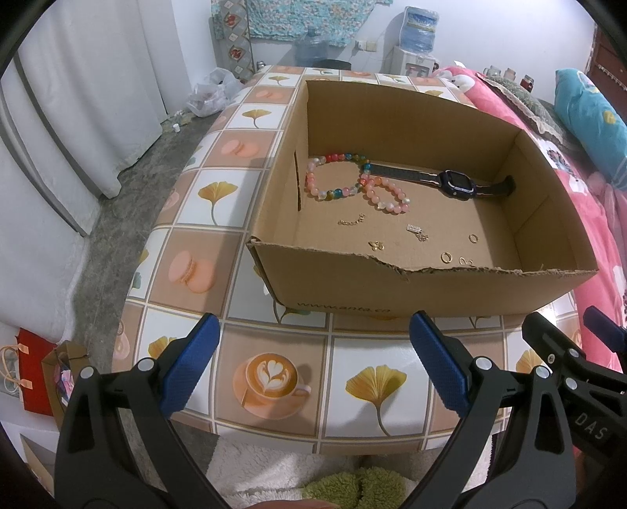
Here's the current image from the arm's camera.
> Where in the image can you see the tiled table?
(219, 196)
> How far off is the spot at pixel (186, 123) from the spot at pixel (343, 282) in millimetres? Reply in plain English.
About 1626 millimetres, straight-line.
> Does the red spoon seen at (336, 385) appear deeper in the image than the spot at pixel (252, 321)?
I can't spot any red spoon.
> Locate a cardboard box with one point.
(431, 290)
